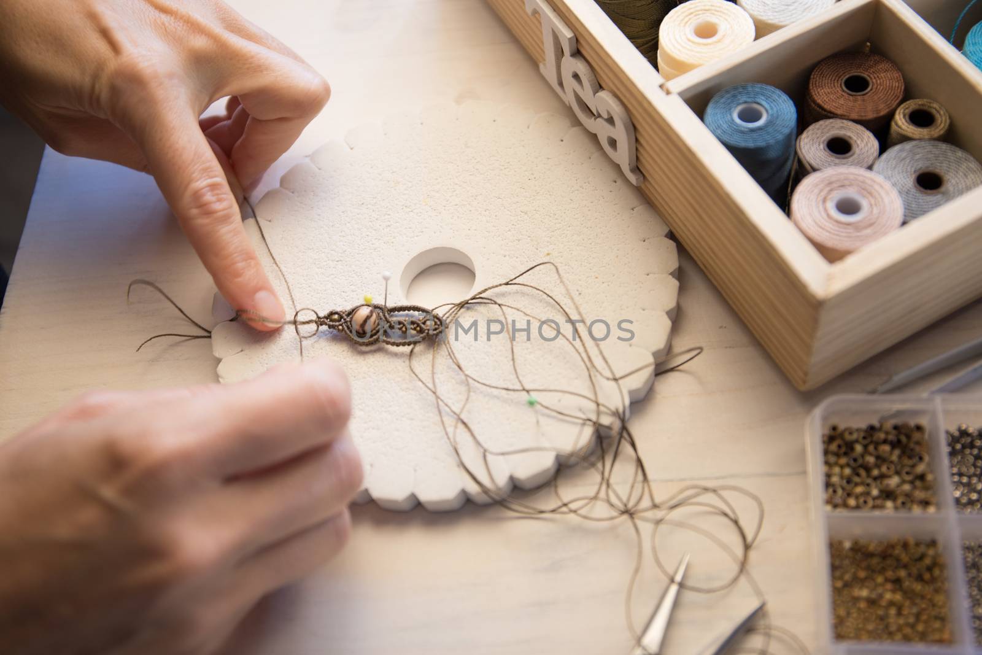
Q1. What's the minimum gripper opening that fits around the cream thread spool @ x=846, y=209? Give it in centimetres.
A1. 3.5 centimetres

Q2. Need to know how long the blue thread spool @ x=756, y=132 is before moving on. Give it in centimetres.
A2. 4.2 centimetres

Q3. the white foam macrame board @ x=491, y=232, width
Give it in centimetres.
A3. 14.7 centimetres

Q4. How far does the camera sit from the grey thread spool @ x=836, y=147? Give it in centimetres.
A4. 40.3 centimetres

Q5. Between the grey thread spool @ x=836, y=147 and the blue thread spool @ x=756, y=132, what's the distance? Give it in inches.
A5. 1.3 inches

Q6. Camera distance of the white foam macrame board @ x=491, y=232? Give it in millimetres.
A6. 435 millimetres

